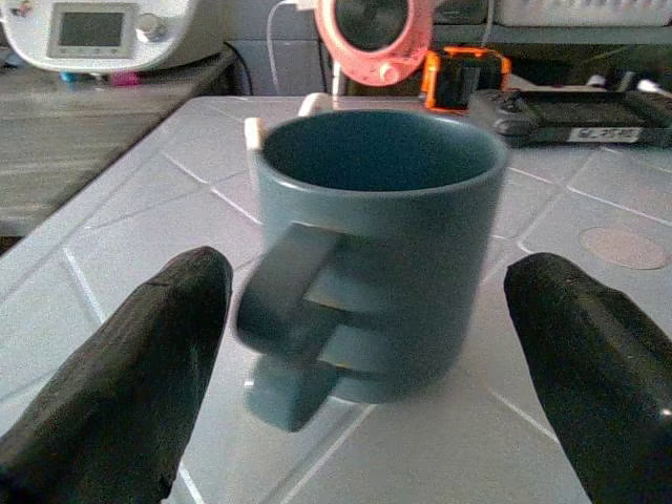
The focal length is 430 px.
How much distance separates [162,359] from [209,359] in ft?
0.07

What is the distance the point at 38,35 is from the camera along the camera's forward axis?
0.60m

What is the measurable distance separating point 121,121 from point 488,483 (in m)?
0.48

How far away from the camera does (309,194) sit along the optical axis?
0.11 m

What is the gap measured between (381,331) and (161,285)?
73mm

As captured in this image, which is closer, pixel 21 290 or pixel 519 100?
pixel 21 290

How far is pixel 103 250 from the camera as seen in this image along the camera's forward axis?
253 millimetres

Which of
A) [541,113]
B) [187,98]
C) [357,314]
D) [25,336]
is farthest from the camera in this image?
[187,98]

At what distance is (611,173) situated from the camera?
35.1 centimetres

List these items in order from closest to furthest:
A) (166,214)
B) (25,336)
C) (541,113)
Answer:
(25,336), (166,214), (541,113)

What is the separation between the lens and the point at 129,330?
0.07m

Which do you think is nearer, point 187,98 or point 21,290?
point 21,290

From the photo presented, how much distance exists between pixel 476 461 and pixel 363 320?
67 mm

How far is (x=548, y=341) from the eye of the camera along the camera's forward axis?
80 mm

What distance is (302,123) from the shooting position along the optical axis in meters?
0.17

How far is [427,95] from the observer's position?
19.21 inches

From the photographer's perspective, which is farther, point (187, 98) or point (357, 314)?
point (187, 98)

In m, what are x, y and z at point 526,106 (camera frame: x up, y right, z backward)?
(0.133, 0.181, -0.402)

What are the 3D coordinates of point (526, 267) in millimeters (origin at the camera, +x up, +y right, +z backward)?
(-5, 42, -93)

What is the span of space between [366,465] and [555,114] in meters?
0.38

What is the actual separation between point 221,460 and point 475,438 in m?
0.09

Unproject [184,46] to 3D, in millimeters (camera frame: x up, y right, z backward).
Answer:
(293, -222, -621)

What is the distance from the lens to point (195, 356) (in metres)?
0.08
